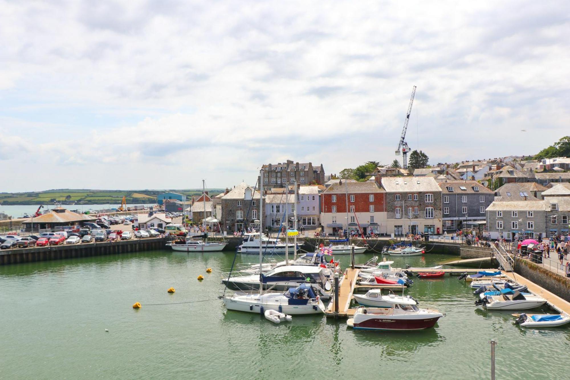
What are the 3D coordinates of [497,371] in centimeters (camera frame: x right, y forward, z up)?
(1070, 2152, -915)

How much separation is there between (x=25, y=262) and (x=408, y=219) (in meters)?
54.7

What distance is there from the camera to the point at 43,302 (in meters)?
35.4

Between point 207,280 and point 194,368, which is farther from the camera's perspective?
point 207,280

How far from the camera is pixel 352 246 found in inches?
1768

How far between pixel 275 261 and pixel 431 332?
77.6 feet

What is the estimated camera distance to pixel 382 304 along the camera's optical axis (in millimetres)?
30359

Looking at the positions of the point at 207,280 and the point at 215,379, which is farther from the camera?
the point at 207,280

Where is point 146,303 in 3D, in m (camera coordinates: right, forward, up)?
(-11.24, 34.66, -9.19)

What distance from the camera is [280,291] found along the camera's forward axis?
112 ft

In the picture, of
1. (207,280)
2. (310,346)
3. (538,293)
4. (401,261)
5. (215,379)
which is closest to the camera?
(215,379)

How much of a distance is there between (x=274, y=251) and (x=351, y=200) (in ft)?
56.2

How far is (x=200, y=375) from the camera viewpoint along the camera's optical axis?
71.5ft

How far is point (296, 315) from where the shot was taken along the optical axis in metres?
30.0

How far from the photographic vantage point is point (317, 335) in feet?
87.8

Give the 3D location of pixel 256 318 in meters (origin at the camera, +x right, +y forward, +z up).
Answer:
(-2.01, 30.30, -9.13)

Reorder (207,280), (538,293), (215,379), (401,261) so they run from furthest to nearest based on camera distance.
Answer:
(401,261) → (207,280) → (538,293) → (215,379)

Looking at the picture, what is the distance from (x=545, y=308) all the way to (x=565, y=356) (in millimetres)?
8147

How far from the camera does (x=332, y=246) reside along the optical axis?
194 ft

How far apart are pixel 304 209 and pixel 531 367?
57506mm

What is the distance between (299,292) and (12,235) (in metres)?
55.9

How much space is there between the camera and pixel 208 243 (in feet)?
215

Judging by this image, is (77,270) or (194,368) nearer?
(194,368)
